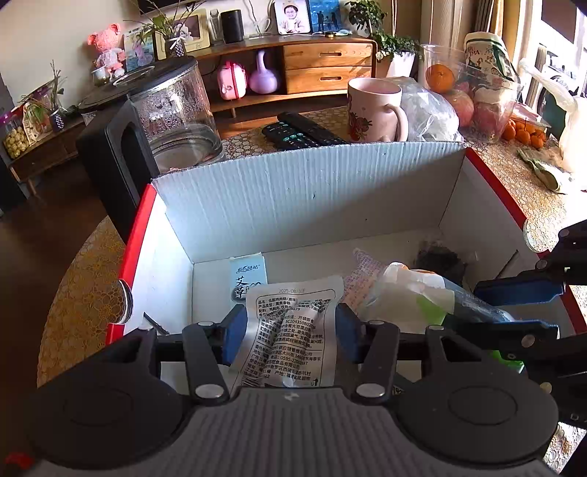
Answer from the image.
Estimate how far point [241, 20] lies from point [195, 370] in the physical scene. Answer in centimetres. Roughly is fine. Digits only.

176

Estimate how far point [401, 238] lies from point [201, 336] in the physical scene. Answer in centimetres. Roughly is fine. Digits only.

24

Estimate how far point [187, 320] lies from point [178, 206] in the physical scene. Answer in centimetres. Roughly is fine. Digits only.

10

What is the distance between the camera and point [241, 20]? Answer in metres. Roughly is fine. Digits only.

1.19

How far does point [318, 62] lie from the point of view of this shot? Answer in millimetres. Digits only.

1239

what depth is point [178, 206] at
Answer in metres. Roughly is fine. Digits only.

0.22

